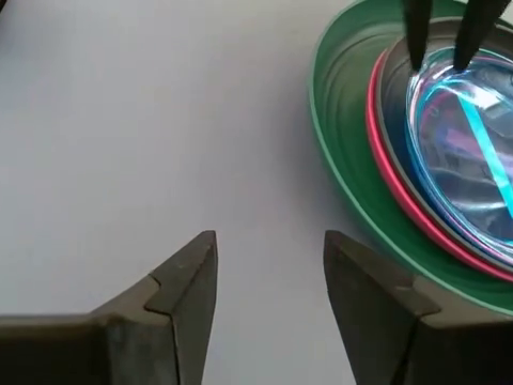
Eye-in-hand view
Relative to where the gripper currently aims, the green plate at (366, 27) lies 8.7 centimeters right and 8.3 centimeters up.
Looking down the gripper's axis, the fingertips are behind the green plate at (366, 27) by 20.0 centimeters.
